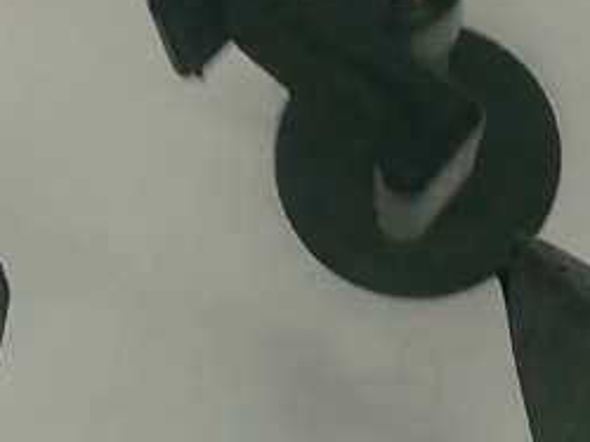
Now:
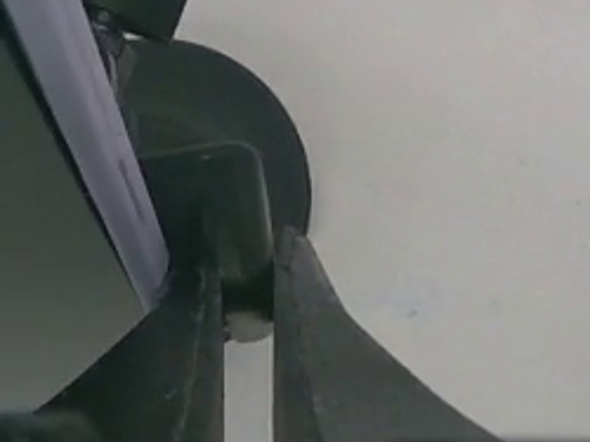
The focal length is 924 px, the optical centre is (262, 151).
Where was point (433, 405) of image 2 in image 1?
on the gripper
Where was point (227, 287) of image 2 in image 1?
on the gripper
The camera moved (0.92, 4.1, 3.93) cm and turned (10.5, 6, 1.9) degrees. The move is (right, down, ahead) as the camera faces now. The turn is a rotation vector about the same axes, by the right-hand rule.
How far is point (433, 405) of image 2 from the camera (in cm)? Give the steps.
Match in image 1: it moves with the camera, so can't triangulate
Estimated depth ≈ 8.3 cm
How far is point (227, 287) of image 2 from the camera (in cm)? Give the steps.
Match in image 1: it moves with the camera, so can't triangulate
Estimated depth ≈ 14.1 cm
